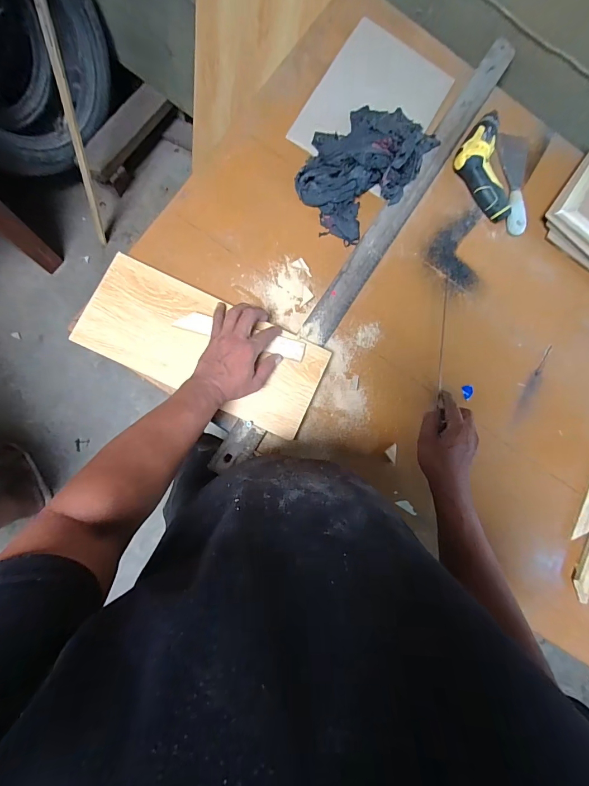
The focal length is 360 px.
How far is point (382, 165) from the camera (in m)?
0.589
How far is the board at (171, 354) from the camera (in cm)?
56.4
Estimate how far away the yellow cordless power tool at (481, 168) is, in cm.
66.1
